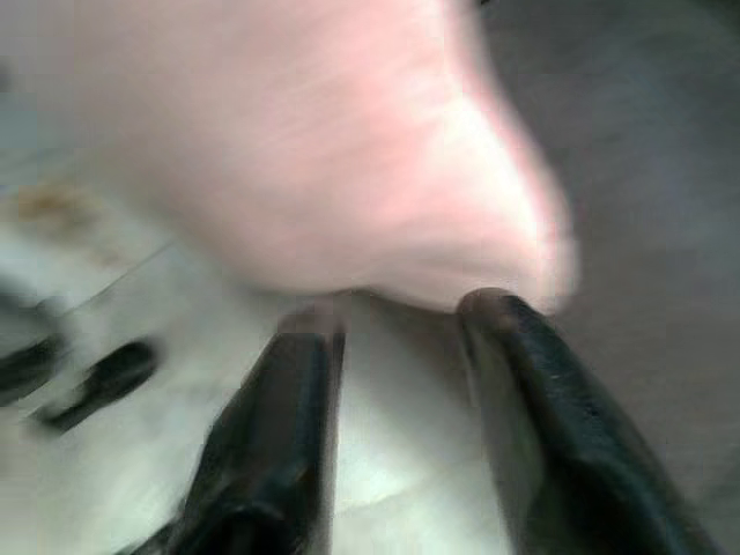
How far does the spot at (80, 191) lie from the point of view of this shot?
=> approximately 88 centimetres
From the camera, how far is the spot at (524, 345)?
=> approximately 7 centimetres
I'm trying to tell which is farther from the camera, the spot at (540, 322) or the spot at (160, 493).
=> the spot at (160, 493)
If I'm looking through this camera, how far away is the spot at (53, 199)?
=> approximately 87 centimetres
Checking: how far is the spot at (53, 199) from the spot at (80, 191)?
=> approximately 5 centimetres
What's the distance from my viewpoint to the spot at (510, 331)?
=> approximately 8 centimetres
What's the depth of the spot at (531, 420) in this frame?
=> approximately 6 centimetres
